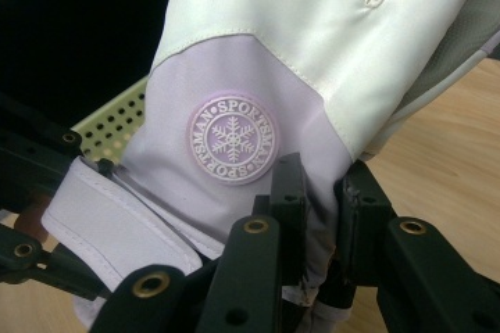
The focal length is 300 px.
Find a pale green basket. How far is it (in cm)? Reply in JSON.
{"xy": [106, 129], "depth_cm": 36.0}
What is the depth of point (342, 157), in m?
0.092
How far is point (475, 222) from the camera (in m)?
0.263
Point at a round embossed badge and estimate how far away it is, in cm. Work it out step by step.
Location: (232, 129)
Opposite edges: (201, 106), (266, 171)
Apparent size = sqrt((266 - 201)**2 + (171 - 106)**2) = 92 px
Real size ~ 2.9 cm
Distance = focal length * real size / apparent size = 300 * 2.9 / 92 = 9.5 cm
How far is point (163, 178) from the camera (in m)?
0.104
